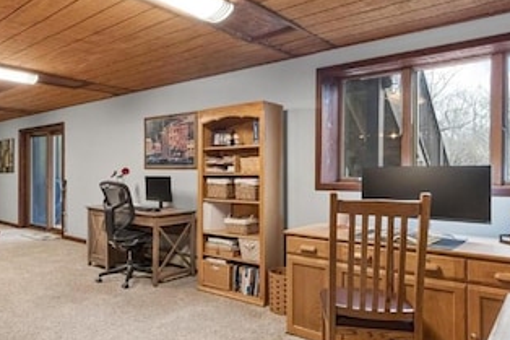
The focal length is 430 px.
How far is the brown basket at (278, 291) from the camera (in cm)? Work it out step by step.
Opposite edges: (278, 268), (278, 315)
True size ~ 40.2 cm
Size in the image = 315 - 268 = 47 px
Distance from the camera = focal length * true size / size in the image = 430 * 40.2 / 47 = 367.8 cm
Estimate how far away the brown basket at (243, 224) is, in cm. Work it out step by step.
Opposite edges: (224, 225), (258, 225)
True size ~ 33.0 cm
Size in the image = 258 - 224 = 34 px
Distance from the camera = focal length * true size / size in the image = 430 * 33.0 / 34 = 417.4 cm
